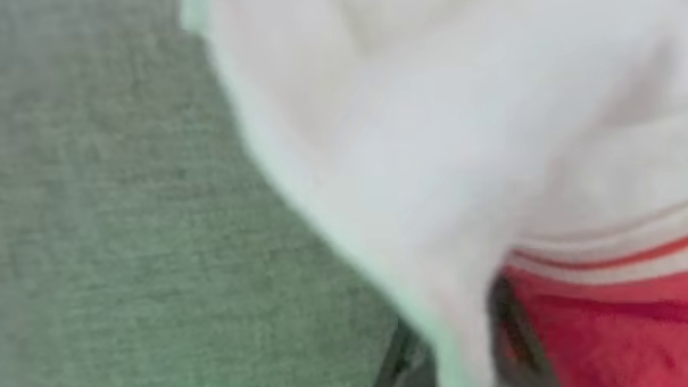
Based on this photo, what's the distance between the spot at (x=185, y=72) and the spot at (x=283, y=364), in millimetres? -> 49
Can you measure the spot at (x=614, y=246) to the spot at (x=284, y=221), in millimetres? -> 53
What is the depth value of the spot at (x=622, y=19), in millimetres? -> 71
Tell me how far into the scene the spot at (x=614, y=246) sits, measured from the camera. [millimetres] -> 82
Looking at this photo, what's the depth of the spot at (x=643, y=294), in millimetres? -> 84
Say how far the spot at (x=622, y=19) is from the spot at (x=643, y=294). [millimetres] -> 44
